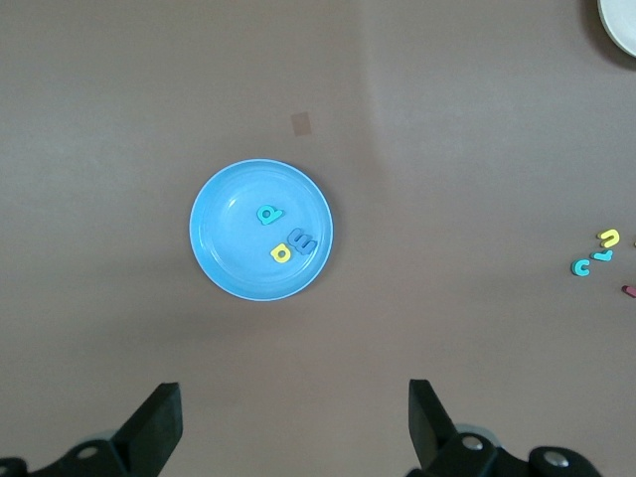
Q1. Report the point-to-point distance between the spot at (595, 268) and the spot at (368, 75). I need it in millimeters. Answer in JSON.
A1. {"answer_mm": 438}

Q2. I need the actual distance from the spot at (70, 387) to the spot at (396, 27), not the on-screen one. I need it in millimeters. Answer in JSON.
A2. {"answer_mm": 720}

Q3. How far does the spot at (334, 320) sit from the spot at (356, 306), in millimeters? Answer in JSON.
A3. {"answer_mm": 39}

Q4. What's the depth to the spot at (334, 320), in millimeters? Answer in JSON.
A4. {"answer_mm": 580}

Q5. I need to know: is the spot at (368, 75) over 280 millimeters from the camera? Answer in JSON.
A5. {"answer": true}

